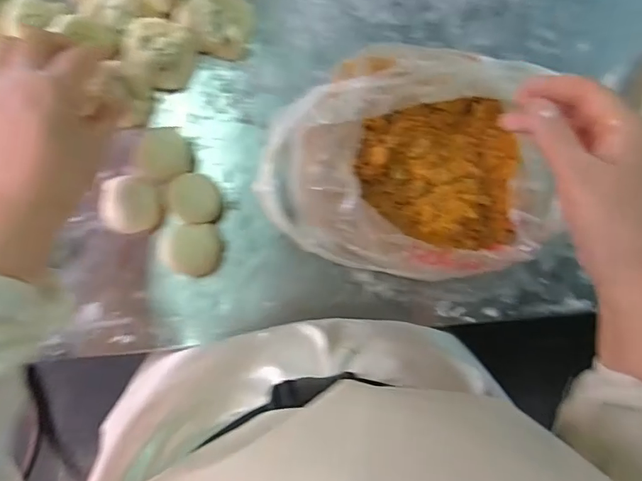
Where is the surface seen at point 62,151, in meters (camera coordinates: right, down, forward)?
(-0.166, -0.058, 0.314)

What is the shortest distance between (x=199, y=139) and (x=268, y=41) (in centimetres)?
10.7

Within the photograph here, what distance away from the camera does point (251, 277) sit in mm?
445

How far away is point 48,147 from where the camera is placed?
0.307 meters

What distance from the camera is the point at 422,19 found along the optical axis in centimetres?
43.8

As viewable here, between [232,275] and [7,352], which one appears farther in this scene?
[232,275]

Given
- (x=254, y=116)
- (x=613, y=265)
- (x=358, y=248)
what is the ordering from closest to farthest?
(x=613, y=265) → (x=358, y=248) → (x=254, y=116)

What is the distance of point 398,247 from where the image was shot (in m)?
0.378

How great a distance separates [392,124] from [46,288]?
0.282 metres

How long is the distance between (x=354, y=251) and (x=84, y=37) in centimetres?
27.0

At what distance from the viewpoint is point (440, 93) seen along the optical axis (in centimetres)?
38.0

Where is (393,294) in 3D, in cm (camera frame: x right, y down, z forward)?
(7.1, 5.3, 45.2)

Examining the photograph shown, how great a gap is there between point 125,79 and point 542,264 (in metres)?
0.414

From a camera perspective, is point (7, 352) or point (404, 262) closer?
point (7, 352)

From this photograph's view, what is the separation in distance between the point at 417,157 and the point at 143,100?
23.9cm

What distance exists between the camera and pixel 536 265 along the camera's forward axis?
0.457 meters

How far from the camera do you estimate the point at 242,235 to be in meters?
0.438

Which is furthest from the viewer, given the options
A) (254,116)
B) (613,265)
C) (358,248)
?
(254,116)

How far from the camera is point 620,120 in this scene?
0.262 m

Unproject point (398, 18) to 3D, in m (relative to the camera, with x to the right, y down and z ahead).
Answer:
(0.073, -0.207, 0.434)

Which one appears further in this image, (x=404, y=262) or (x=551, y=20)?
(x=551, y=20)

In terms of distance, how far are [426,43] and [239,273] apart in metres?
0.281

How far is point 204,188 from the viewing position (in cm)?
41.1
